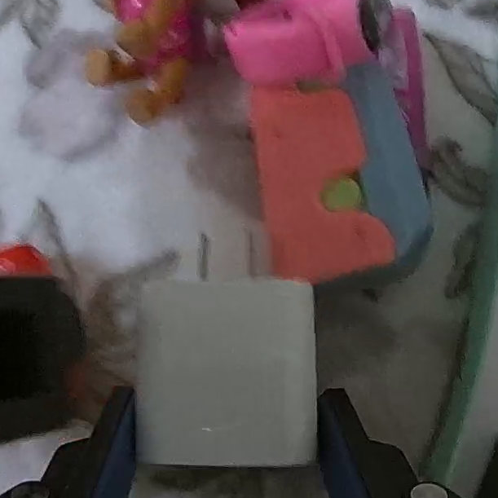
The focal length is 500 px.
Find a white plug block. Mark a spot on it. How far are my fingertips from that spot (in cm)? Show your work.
Where the fingertips would meet: at (228, 407), depth ≈ 12.9 cm
White plug block: at (226, 354), depth ≈ 10.5 cm
Forward = object depth − fingertip depth = 10.5 − 12.9 = -2.4 cm
Right of the fingertips ≈ -0.1 cm
Down from the fingertips ≈ -1.8 cm
Straight-line distance = √(forward² + right² + down²) = √((-2.4)² + (-0.1)² + (-1.8)²) = 3.0 cm
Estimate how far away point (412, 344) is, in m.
0.130
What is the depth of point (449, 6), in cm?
16.3
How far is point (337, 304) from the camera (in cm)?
13.6
